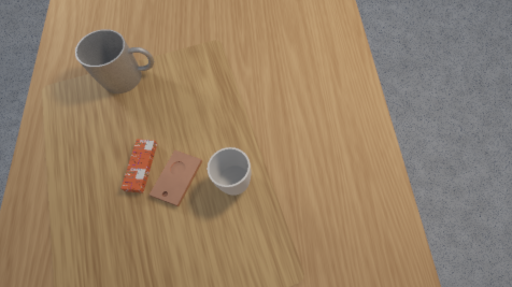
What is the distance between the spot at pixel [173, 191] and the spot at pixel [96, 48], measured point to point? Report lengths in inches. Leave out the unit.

12.9

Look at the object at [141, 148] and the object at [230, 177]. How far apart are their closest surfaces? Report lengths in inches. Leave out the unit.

4.8

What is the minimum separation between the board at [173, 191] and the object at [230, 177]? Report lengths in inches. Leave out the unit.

1.6

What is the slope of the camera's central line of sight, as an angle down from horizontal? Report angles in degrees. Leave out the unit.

63

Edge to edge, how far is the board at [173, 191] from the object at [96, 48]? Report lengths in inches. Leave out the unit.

6.8

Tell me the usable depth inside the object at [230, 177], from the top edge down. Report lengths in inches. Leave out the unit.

2.3

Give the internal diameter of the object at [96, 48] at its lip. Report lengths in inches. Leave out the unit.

3.2

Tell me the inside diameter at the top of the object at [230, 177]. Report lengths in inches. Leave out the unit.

2.5

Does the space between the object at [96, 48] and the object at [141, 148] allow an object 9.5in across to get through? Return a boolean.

False

